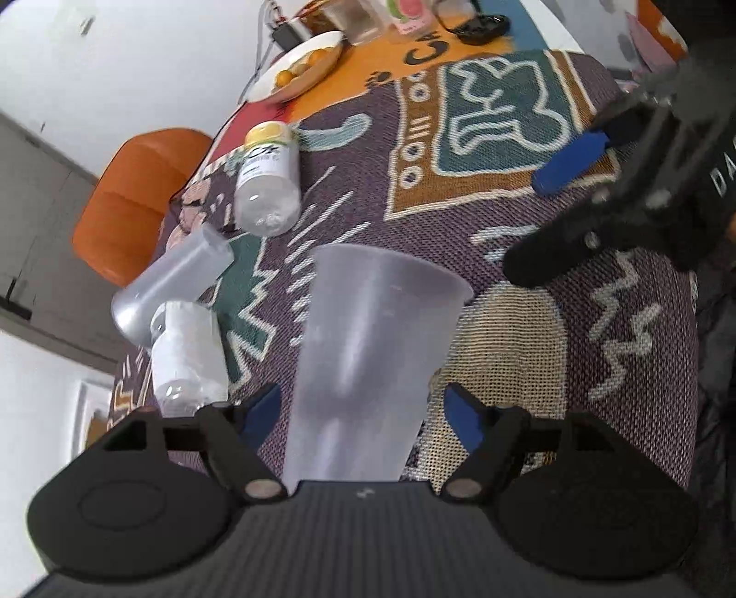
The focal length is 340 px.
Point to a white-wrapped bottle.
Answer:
(188, 359)

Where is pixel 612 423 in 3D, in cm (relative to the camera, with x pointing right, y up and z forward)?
(12.6, -5.9, 13.3)

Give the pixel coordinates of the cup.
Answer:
(368, 363)

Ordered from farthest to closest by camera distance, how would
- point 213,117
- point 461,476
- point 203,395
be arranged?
1. point 213,117
2. point 203,395
3. point 461,476

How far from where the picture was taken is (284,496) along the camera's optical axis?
57 millimetres

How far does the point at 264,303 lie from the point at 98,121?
1394 mm

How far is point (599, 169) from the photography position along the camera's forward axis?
7.10 inches

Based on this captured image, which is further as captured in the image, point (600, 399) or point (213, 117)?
point (213, 117)

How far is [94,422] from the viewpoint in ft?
3.813

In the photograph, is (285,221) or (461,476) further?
(285,221)

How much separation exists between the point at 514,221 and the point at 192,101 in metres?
1.175

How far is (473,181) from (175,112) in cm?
121.0

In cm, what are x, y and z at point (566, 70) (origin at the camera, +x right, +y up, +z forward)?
(19.0, 22.3, 22.1)

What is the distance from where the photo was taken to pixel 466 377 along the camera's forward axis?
0.606ft

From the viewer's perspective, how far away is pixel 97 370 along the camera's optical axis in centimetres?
124.3

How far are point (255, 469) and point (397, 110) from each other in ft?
1.113

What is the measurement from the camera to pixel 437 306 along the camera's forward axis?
14.5cm

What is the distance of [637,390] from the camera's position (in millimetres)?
131

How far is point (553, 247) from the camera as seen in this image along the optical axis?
0.332 ft
